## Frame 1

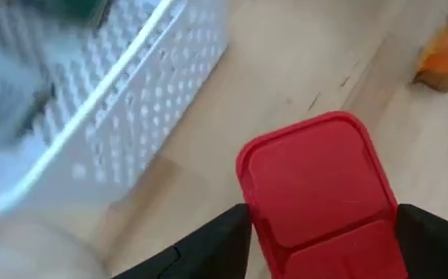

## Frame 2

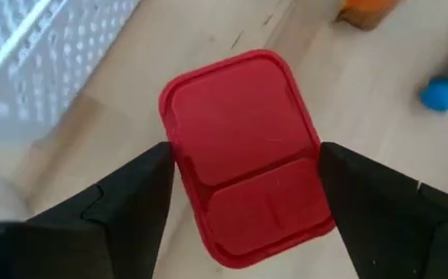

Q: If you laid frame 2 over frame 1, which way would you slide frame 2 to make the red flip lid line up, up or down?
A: Down
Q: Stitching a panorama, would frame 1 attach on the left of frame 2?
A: Yes
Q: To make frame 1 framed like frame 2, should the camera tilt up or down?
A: Down
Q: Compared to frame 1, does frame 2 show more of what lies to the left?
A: No
